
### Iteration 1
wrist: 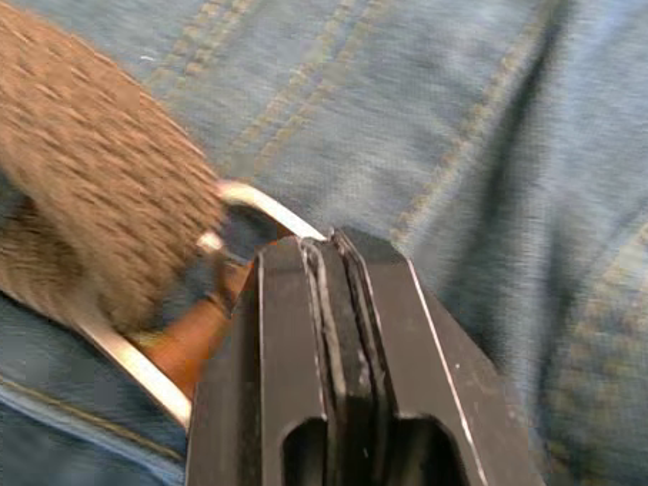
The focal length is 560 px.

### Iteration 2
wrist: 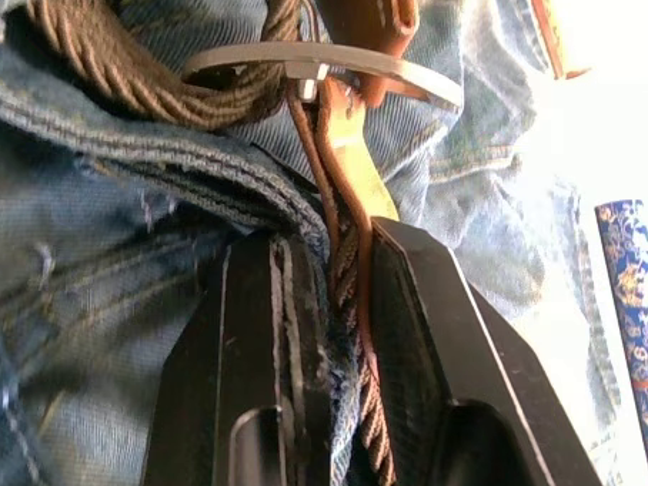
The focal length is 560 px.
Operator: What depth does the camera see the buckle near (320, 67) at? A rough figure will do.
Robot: 0.09 metres
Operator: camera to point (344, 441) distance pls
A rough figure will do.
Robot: 0.09 metres
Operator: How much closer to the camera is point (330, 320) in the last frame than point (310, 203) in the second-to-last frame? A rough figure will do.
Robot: 0.03 metres
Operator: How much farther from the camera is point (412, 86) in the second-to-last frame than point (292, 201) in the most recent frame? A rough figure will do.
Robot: 0.05 metres
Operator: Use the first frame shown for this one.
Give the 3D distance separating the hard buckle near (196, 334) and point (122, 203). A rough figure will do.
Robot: 0.03 metres
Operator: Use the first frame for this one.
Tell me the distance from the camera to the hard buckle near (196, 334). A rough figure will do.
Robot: 0.10 metres
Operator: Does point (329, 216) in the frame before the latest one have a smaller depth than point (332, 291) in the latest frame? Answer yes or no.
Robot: no
